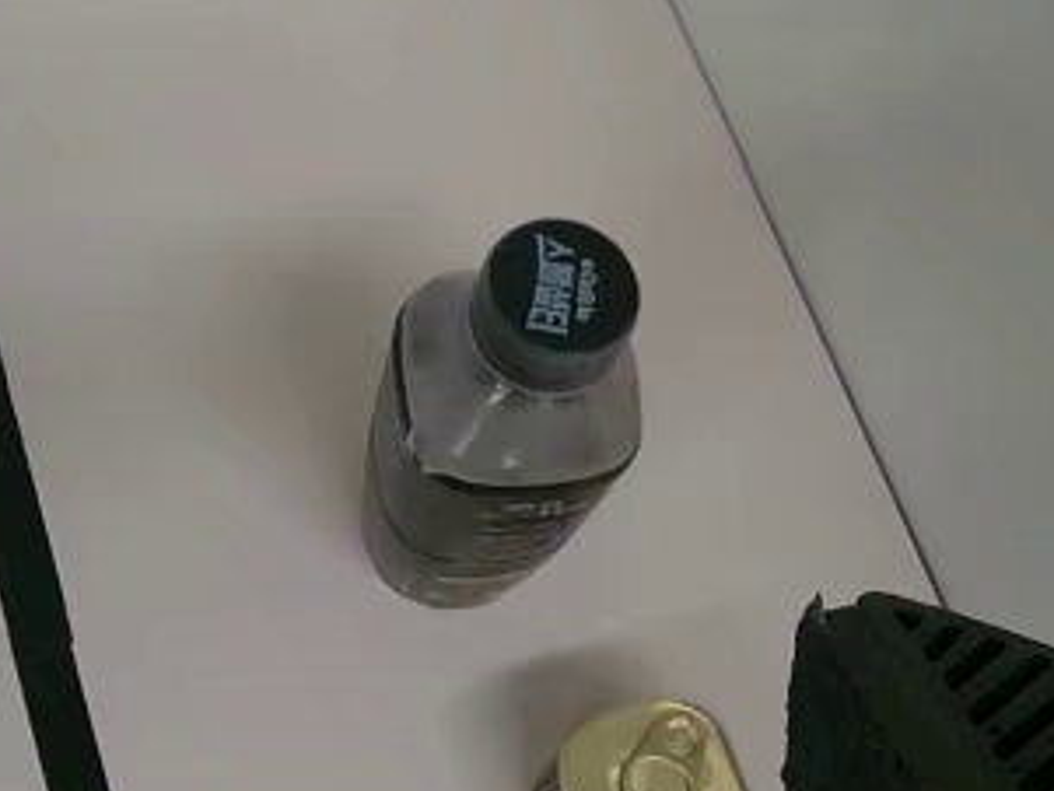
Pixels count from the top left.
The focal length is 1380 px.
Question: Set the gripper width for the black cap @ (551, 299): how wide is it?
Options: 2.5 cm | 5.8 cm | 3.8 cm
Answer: 3.8 cm

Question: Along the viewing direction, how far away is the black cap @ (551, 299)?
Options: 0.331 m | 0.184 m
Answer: 0.331 m

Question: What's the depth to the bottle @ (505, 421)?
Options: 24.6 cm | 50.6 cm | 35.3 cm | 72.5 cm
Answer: 35.3 cm

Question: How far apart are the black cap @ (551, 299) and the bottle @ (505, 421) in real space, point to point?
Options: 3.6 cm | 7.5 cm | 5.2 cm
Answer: 3.6 cm

